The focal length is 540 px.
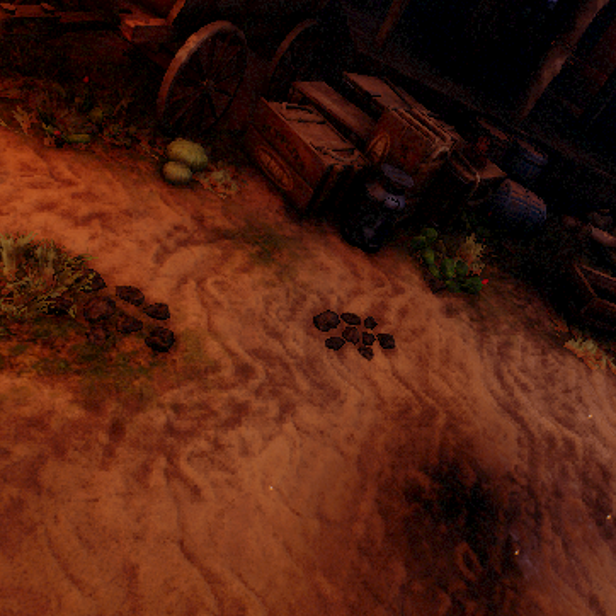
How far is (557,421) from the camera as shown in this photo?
178 inches

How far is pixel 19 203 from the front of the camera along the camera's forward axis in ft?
12.5

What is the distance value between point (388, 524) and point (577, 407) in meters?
2.58

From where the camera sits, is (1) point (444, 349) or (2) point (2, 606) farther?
(1) point (444, 349)

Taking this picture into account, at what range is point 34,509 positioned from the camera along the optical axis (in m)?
2.53

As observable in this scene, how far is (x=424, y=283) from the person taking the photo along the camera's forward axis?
17.2ft

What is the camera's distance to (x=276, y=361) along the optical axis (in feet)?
12.2

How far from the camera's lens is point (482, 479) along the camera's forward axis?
368 centimetres

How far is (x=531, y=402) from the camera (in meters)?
4.55

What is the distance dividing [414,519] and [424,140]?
334 cm

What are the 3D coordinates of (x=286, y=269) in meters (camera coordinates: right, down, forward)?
(-0.14, -0.32, 4.49)

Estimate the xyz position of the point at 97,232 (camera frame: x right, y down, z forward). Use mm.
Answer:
(-1393, -521, 3912)

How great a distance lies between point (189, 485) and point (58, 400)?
780 millimetres

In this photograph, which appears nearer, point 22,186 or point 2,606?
point 2,606

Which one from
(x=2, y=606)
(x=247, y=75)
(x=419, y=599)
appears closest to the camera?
(x=2, y=606)

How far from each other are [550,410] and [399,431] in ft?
5.78

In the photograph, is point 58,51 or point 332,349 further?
point 58,51

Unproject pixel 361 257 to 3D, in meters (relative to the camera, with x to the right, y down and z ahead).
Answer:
(0.53, -0.48, 5.09)

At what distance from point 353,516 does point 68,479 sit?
1.46 metres

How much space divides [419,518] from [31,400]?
2.21 m

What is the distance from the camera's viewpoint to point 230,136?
575 cm

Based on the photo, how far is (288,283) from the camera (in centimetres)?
434

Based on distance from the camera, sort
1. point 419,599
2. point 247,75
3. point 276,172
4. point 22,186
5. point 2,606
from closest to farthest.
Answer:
1. point 2,606
2. point 419,599
3. point 22,186
4. point 276,172
5. point 247,75
